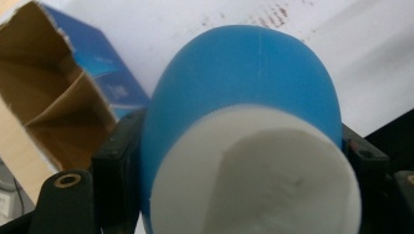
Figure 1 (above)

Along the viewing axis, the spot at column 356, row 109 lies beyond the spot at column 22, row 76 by 4 inches.
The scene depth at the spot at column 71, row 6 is 17 inches.
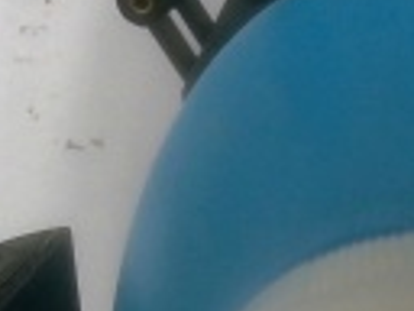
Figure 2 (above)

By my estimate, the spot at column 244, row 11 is 5 inches from the camera.
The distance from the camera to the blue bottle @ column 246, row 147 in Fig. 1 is 2 inches.
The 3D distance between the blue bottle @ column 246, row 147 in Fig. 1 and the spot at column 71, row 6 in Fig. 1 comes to 19 inches.
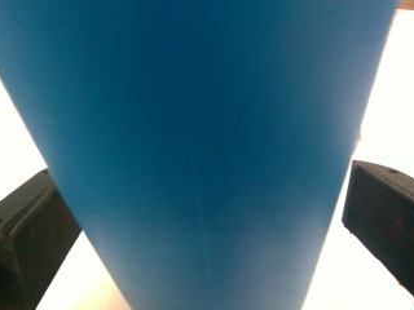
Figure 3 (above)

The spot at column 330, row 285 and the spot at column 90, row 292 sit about 4 inches from each other.
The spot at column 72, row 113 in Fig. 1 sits 16 inches from the camera.
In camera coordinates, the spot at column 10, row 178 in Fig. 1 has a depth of 48 inches.
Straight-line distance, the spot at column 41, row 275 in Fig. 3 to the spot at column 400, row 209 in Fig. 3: 4 inches.
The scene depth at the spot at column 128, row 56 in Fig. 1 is 18 inches.
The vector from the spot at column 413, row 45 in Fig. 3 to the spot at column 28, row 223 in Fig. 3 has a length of 13 inches.
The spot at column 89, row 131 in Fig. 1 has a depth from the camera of 16 inches.
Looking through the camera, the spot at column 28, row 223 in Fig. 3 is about 2 inches away.
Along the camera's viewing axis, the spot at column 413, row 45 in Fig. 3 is 10 inches out.
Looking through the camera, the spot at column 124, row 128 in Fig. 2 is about 12 inches away.
